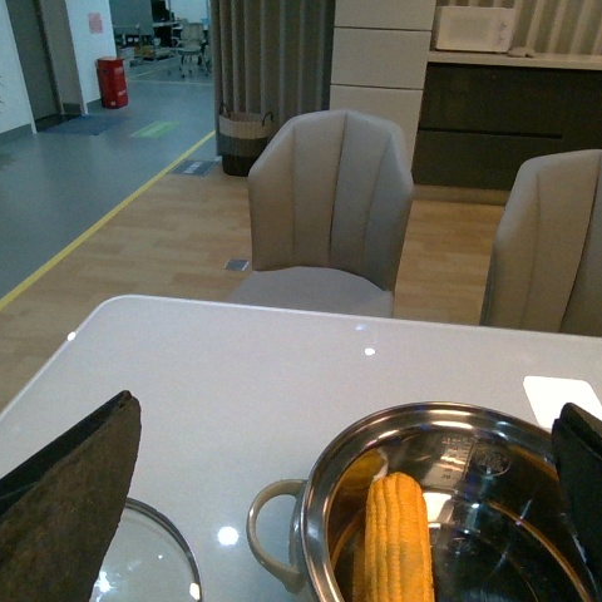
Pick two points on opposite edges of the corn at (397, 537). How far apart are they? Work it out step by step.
Real span: about 4.4 cm
Endpoints: (365, 537), (428, 537)
Span in the image = 428 - 365 = 63 px
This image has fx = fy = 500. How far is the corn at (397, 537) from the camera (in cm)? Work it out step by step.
Distance from the camera = focal length * real span / span in the image = 500 * 4.4 / 63 = 34.9 cm
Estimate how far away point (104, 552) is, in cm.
8.8
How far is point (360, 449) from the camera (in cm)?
37.5
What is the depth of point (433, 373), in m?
0.69
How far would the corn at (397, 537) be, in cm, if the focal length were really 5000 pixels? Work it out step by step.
Distance from the camera = focal length * real span / span in the image = 5000 * 4.4 / 63 = 349.2 cm
